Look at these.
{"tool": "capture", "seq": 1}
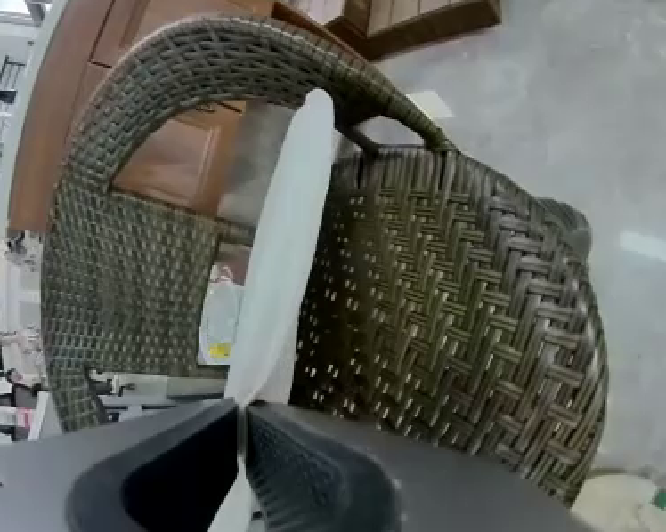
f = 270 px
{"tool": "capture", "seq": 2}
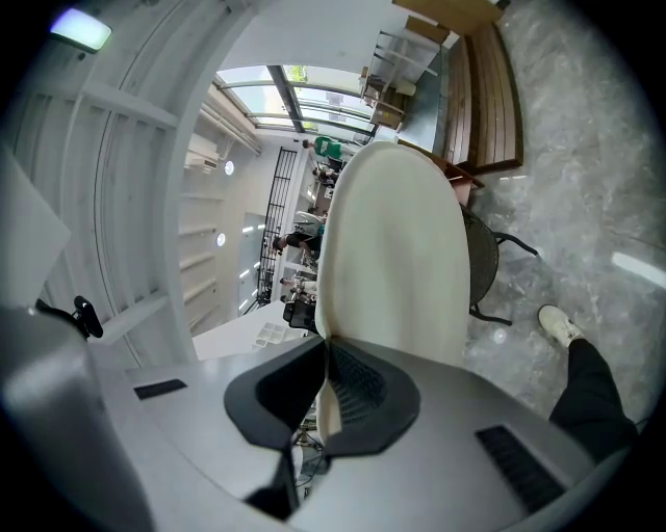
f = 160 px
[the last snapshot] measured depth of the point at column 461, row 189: 93.8 cm
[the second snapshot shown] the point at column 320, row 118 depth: 411.8 cm
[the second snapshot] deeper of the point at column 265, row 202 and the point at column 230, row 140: The point at column 265, row 202
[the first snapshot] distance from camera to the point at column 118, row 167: 25.5 cm
